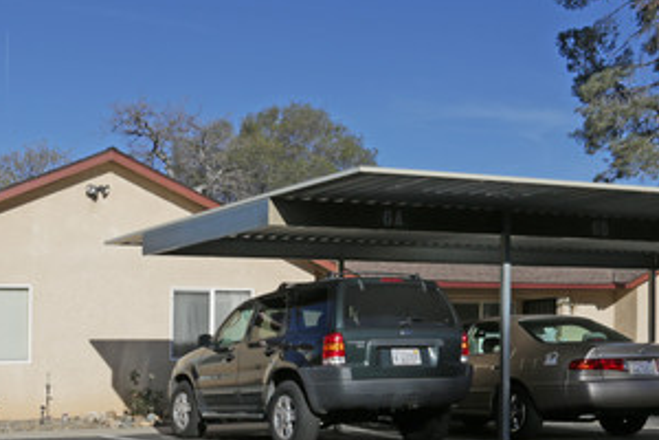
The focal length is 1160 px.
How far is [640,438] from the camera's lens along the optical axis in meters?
14.6

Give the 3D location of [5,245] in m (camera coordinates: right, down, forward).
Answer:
(-5.19, 0.41, 18.16)

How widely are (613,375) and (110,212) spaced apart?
29.4 feet

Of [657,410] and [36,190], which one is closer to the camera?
[657,410]

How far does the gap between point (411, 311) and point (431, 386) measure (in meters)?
0.86

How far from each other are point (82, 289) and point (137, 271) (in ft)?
3.33

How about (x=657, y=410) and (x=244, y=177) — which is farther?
(x=244, y=177)

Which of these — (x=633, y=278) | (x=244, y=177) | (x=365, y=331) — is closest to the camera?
(x=365, y=331)

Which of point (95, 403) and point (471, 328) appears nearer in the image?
point (471, 328)

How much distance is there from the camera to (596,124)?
110ft

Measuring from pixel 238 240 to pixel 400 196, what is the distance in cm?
404

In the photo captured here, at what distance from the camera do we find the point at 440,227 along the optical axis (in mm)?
14658

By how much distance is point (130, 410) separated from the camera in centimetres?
1883

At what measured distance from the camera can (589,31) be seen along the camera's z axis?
35.5 metres

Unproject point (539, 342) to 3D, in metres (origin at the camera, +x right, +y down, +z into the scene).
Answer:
(2.52, 1.48, 14.34)

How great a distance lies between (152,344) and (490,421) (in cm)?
658

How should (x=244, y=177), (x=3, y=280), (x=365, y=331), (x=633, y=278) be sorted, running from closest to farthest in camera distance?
(x=365, y=331)
(x=3, y=280)
(x=633, y=278)
(x=244, y=177)

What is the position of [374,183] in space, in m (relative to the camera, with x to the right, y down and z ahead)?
(0.46, -0.38, 12.20)

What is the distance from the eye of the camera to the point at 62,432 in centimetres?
1611

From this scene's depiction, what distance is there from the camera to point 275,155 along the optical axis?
5349 cm

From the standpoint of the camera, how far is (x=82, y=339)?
61.3 ft

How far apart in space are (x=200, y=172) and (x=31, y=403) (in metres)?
31.8

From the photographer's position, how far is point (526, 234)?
15.5 metres
